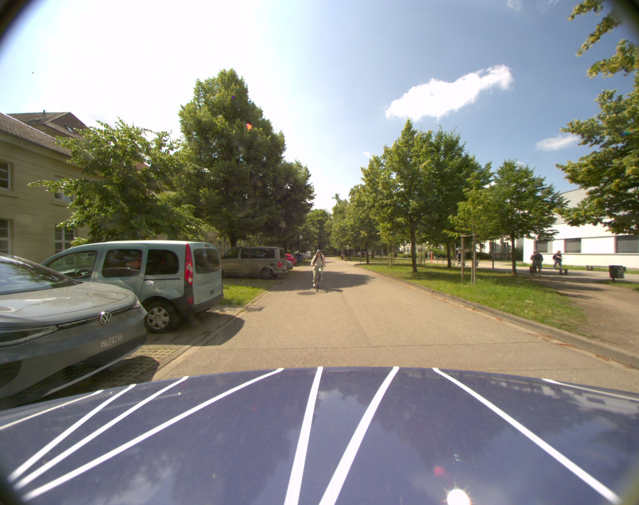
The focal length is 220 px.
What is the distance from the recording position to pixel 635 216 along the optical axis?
8204mm

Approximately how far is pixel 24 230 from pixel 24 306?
56.6ft

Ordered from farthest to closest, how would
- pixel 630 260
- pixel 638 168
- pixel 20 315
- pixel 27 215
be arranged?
1. pixel 630 260
2. pixel 27 215
3. pixel 638 168
4. pixel 20 315

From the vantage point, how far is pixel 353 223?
83.7 feet

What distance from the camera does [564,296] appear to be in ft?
25.7

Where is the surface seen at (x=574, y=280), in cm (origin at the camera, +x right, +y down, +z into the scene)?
(1463, 148, 1297)

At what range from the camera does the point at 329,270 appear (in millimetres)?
21874

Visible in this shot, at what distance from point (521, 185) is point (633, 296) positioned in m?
7.55

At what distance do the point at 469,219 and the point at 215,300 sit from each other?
30.0ft

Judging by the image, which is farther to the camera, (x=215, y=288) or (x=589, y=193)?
(x=589, y=193)

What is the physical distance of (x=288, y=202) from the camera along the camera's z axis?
1571 cm

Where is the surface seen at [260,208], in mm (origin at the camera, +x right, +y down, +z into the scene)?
(-3998, -3115, 14962)

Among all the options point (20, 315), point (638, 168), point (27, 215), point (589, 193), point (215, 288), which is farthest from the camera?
point (27, 215)

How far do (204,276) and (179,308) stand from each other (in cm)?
87

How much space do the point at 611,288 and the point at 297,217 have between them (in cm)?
1630

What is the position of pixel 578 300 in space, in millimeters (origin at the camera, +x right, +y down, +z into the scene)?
(8226, 1452, 7169)

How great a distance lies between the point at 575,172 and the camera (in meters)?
8.49

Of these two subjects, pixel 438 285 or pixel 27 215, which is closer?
pixel 438 285

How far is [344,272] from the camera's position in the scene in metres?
18.8

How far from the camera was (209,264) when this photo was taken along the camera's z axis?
16.9 feet

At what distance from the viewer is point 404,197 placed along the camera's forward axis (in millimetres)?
11540

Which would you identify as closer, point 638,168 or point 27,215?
point 638,168

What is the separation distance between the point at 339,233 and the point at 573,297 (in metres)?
20.7
